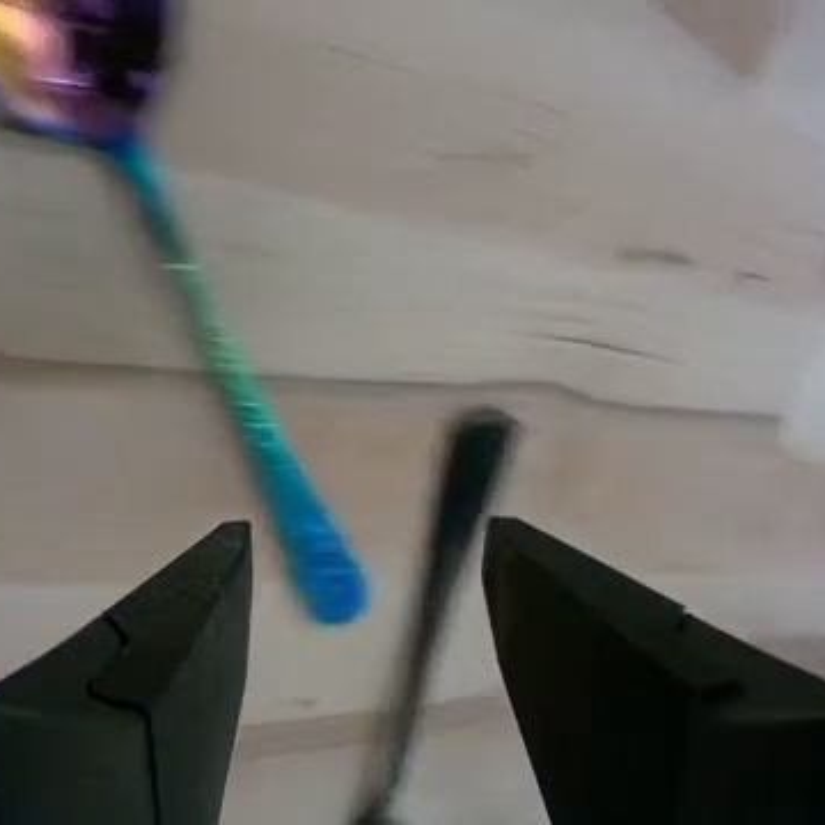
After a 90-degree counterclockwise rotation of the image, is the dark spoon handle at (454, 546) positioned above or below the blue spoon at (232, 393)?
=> above
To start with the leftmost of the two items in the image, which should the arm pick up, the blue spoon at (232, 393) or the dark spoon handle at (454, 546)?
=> the blue spoon
